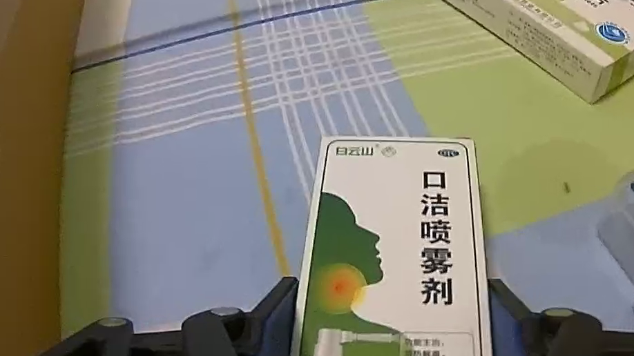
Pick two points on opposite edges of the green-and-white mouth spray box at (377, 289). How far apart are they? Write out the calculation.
Physical size ≈ 5.3 cm
Edge pixels: (297, 292), (487, 285)
Size in the image = √((487 − 297)² + (292 − 285)²) = 190 px
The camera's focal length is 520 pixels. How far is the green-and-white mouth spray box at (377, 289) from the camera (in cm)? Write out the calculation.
Depth = focal length × physical size ÷ size in the image = 520 × 5.3 ÷ 190 = 14.5 cm
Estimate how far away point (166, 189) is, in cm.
20.5
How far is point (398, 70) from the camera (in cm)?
25.6
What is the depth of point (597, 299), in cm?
17.4
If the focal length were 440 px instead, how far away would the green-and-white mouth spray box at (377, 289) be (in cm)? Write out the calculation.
Depth = focal length × physical size ÷ size in the image = 440 × 5.3 ÷ 190 = 12.3 cm
